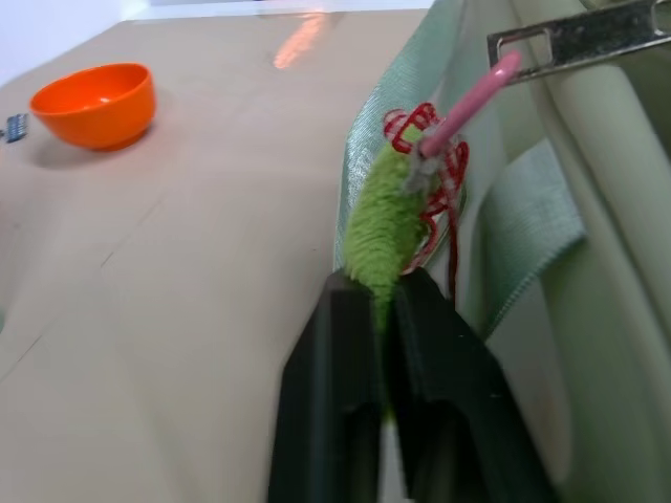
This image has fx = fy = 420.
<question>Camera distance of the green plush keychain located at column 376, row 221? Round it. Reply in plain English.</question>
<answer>The depth of the green plush keychain located at column 376, row 221 is 0.08 metres.</answer>
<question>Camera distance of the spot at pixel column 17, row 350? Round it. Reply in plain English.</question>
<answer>The depth of the spot at pixel column 17, row 350 is 0.24 metres.</answer>
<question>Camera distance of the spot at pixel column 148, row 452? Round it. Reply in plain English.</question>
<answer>The depth of the spot at pixel column 148, row 452 is 0.18 metres.</answer>
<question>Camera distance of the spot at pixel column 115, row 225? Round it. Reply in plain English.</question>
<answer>The depth of the spot at pixel column 115, row 225 is 0.31 metres.</answer>
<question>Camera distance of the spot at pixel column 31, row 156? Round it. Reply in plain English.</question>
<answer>The depth of the spot at pixel column 31, row 156 is 0.41 metres.</answer>
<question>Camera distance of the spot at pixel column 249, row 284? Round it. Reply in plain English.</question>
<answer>The depth of the spot at pixel column 249, row 284 is 0.25 metres.</answer>
